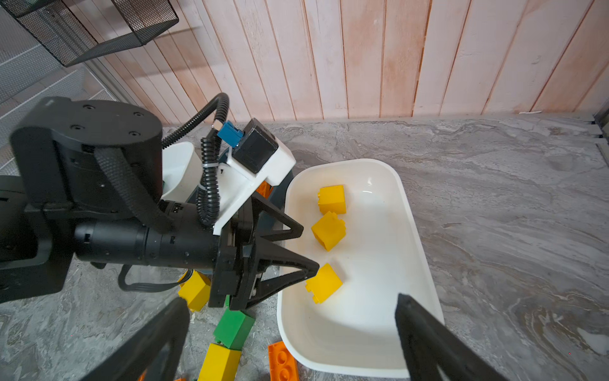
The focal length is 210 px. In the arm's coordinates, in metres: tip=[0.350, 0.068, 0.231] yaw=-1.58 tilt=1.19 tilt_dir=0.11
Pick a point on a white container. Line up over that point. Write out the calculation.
White container: pixel (339, 335)
Where the gripper would land: (338, 350)
Error right in the picture ≈ 0.001 m
Error up in the picture ≈ 0.016 m
Picture right, in the arm's axes = (cos(yaw), sin(yaw)) = (cos(-1.58), sin(-1.58)) = (-0.009, -1.000)
Picture up, in the arm's axes = (-sin(yaw), cos(yaw)) = (1.000, -0.009)
Move = error right × picture right + error up × picture up = 0.001 × (-0.009, -1.000) + 0.016 × (1.000, -0.009) = (0.016, -0.001) m
Goal = tip + move = (0.350, 0.068) + (0.016, -0.001) = (0.366, 0.067) m
Length of the move = √(0.016² + (-0.001)²) = 0.016 m
Lined up before the move (within 0.02 m)? 0.016 < 0.02, so yes
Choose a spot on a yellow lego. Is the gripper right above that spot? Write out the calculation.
Yellow lego: pixel (324, 283)
Where the gripper would land: (338, 350)
Error right in the picture ≈ -0.009 m
Error up in the picture ≈ 0.070 m
Picture right, in the arm's axes = (cos(yaw), sin(yaw)) = (cos(-1.58), sin(-1.58)) = (-0.009, -1.000)
Picture up, in the arm's axes = (-sin(yaw), cos(yaw)) = (1.000, -0.009)
Move = error right × picture right + error up × picture up = -0.009 × (-0.009, -1.000) + 0.070 × (1.000, -0.009) = (0.070, 0.008) m
Goal = tip + move = (0.350, 0.068) + (0.070, 0.008) = (0.420, 0.076) m
Length of the move = √(0.070² + 0.008²) = 0.070 m
Lined up (within 0.02 m)? 0.070 ≥ 0.02, so no
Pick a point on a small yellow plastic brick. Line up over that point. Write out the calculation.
Small yellow plastic brick: pixel (330, 195)
Where the gripper would land: (338, 350)
Error right in the picture ≈ 0.018 m, ignoring height (the point only appears left of the landing spot because of the viewpoint)
Error up in the picture ≈ 0.192 m
Picture right, in the arm's axes = (cos(yaw), sin(yaw)) = (cos(-1.58), sin(-1.58)) = (-0.009, -1.000)
Picture up, in the arm's axes = (-sin(yaw), cos(yaw)) = (1.000, -0.009)
Move = error right × picture right + error up × picture up = 0.018 × (-0.009, -1.000) + 0.192 × (1.000, -0.009) = (0.192, -0.020) m
Goal = tip + move = (0.350, 0.068) + (0.192, -0.020) = (0.542, 0.048) m
Length of the move = √(0.192² + (-0.020)²) = 0.193 m
Lined up before the move (within 0.02 m)? 0.193 ≥ 0.02, so no
